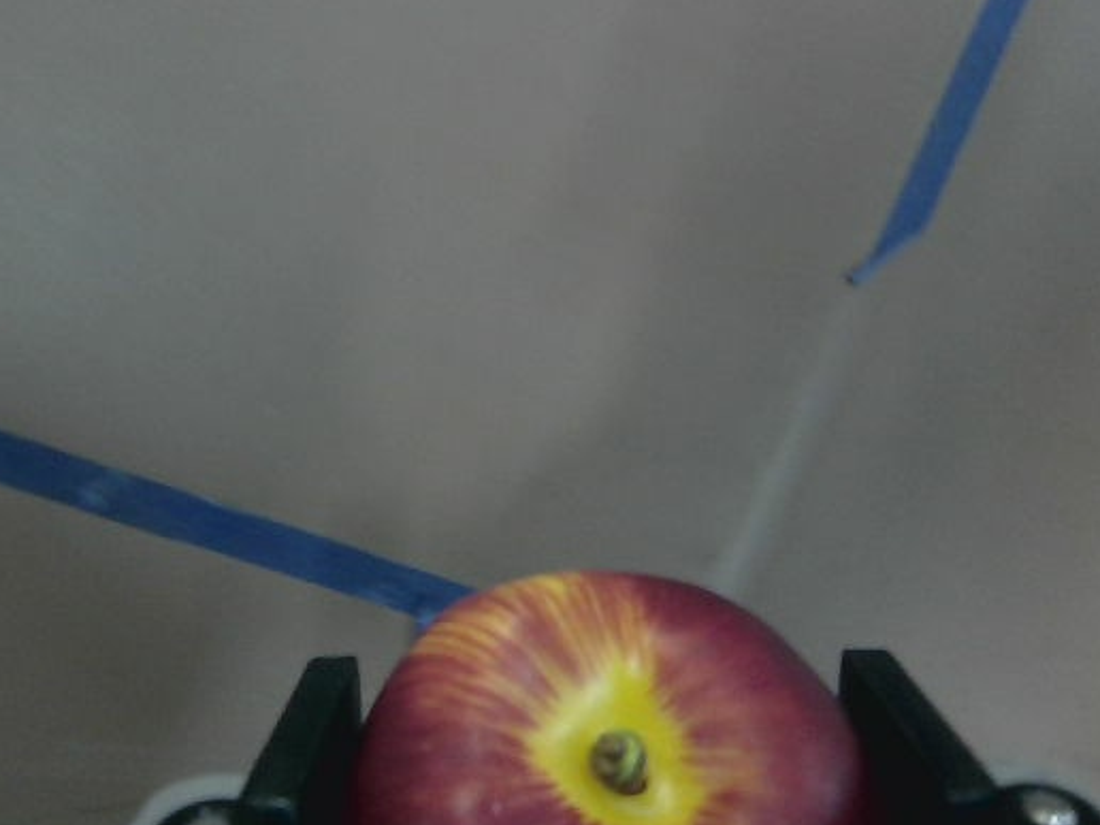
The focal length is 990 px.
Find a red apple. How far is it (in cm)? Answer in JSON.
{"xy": [589, 706], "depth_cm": 13.3}
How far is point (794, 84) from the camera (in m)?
0.22
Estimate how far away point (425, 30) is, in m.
0.20
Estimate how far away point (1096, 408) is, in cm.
24.3
